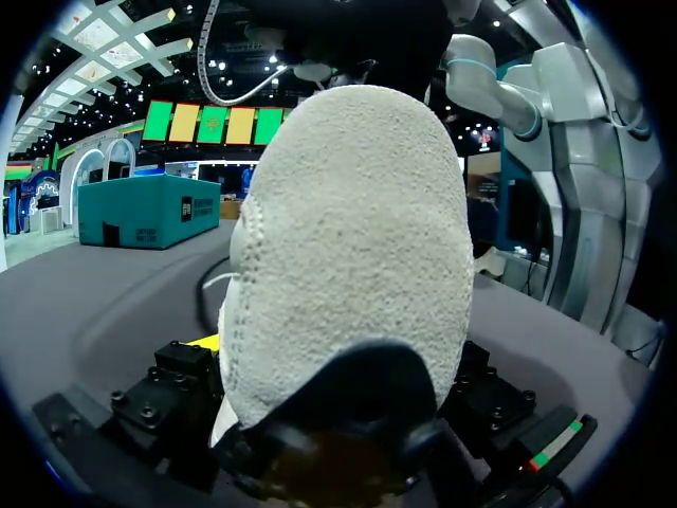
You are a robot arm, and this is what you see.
**dist the spot at pixel (175, 102) to the spot at pixel (347, 349)?
A. 911.6 cm B. 645.0 cm C. 1288.5 cm**
B.

**Which has the larger distance to the camera, the spot at pixel (497, 108) or the spot at pixel (206, 274)?
A. the spot at pixel (497, 108) B. the spot at pixel (206, 274)**
A.

**How far off is the spot at pixel (175, 102) from whoever took this picture?
A. 95.9 cm B. 184.6 cm C. 683.8 cm D. 355.3 cm**
D.

**Work out how far the spot at pixel (347, 349) is from the camera's viewpoint.
A. 4.6 cm B. 8.8 cm C. 16.7 cm**
A.

**Say which is more distant from the camera: the spot at pixel (298, 401) or the spot at pixel (213, 174).
A. the spot at pixel (213, 174) B. the spot at pixel (298, 401)**
A.

**What is the depth value of the spot at pixel (178, 348)?
A. 10.5 cm B. 29.7 cm C. 6.2 cm D. 17.6 cm**
C.

**What's the straight distance from the spot at pixel (178, 348) over to the spot at pixel (298, 401)?
A. 8.5 cm B. 1.9 cm C. 3.2 cm D. 5.2 cm**
D.

**Determine the distance from the spot at pixel (213, 174) to the spot at pixel (497, 108).
A. 303.1 cm B. 510.5 cm C. 179.9 cm**
B.

